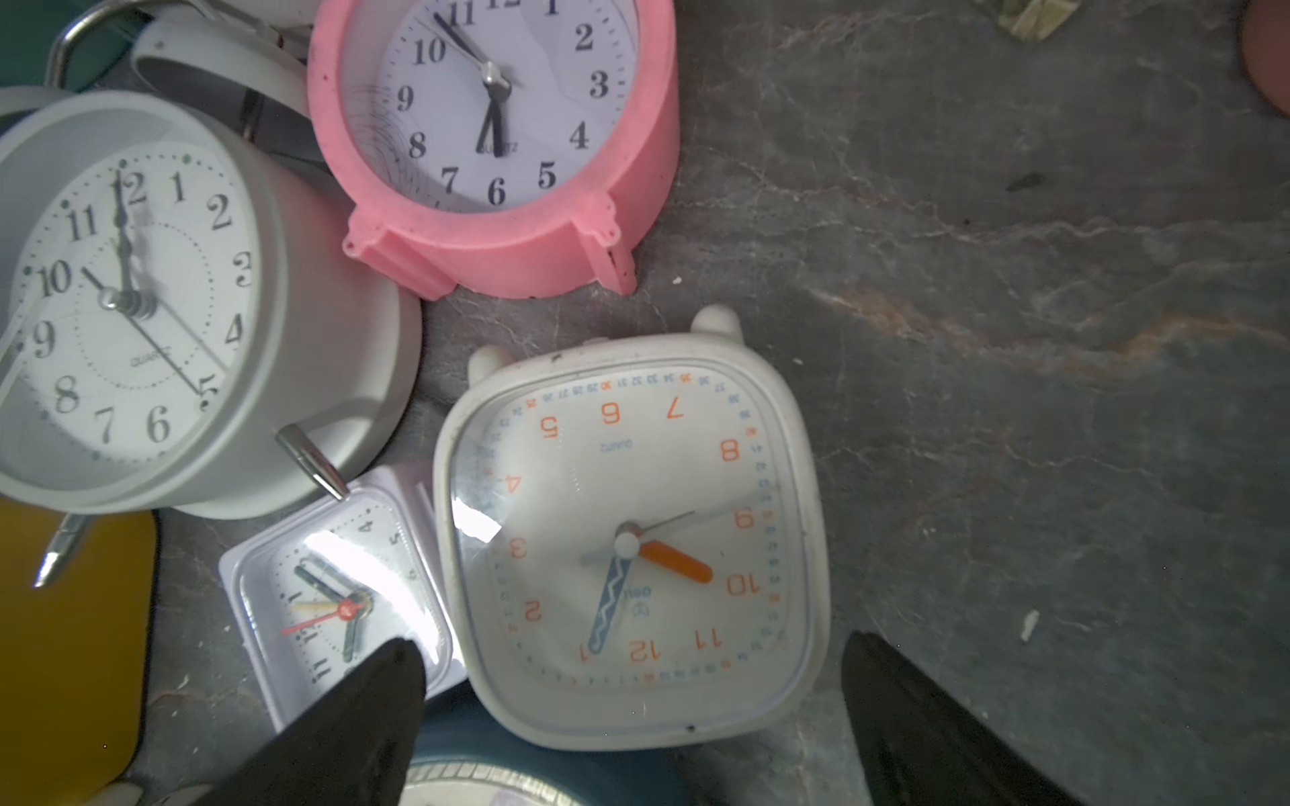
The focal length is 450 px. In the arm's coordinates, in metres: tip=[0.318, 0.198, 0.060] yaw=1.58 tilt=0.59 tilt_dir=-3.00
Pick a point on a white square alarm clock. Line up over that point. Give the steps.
White square alarm clock: pixel (627, 539)
Where the gripper would land: (641, 627)
Error right in the picture ≈ -0.003 m
Error up in the picture ≈ 0.020 m
Picture right, in the arm's axes = (cos(yaw), sin(yaw)) = (cos(1.58), sin(1.58)) = (-0.009, 1.000)
Picture up, in the arm's axes = (-sin(yaw), cos(yaw)) = (-1.000, -0.009)
Move = error right × picture right + error up × picture up = -0.003 × (-0.009, 1.000) + 0.020 × (-1.000, -0.009) = (-0.020, -0.003) m
New position = tip + move = (0.318, 0.198) + (-0.020, -0.003) = (0.298, 0.195) m
Distance to move = √((-0.020)² + (-0.003)²) = 0.02022 m
Lined up to begin with (within 0.02 m)? 0.02022 ≥ 0.02, so no
